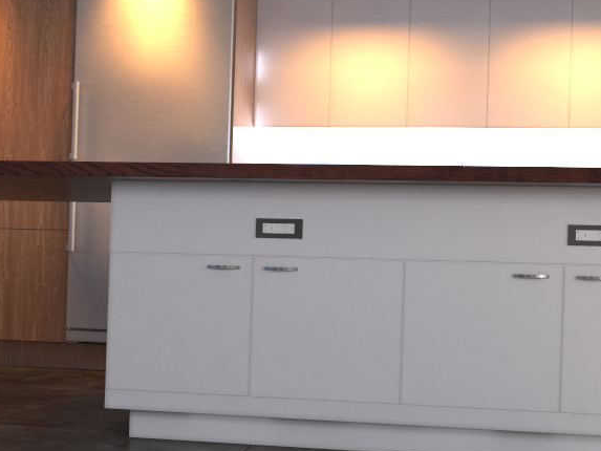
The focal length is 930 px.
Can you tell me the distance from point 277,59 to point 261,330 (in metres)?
3.12

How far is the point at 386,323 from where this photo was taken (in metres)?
3.10

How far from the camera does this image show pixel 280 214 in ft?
10.4

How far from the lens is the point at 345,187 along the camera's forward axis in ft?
10.3

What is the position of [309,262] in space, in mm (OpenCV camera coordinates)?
(32, 127, 3155)

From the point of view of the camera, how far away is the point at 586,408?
299cm

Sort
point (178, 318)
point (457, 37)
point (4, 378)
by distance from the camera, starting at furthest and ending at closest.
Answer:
point (457, 37) > point (4, 378) > point (178, 318)

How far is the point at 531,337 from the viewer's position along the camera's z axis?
3.03 m

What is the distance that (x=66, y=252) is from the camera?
5516 millimetres

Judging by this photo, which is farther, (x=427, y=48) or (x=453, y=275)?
(x=427, y=48)

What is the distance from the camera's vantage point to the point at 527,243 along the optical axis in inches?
120

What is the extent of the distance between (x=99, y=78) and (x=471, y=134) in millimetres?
2338

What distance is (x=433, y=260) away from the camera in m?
3.09

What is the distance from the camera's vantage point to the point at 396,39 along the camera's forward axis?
5841 mm

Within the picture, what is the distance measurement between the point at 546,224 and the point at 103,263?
3083 millimetres

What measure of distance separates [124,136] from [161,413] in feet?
8.29

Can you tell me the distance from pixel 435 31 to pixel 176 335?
10.8 feet

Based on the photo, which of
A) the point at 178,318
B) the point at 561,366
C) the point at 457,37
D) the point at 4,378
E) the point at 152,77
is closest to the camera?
the point at 561,366

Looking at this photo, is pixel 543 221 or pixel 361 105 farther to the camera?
pixel 361 105

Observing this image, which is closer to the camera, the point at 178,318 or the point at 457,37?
the point at 178,318

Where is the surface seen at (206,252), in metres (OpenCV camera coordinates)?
(-0.33, 0.09, 3.21)

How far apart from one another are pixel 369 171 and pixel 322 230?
28 centimetres

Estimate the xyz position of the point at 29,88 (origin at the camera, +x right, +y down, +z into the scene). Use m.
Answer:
(-1.62, -0.82, 5.61)
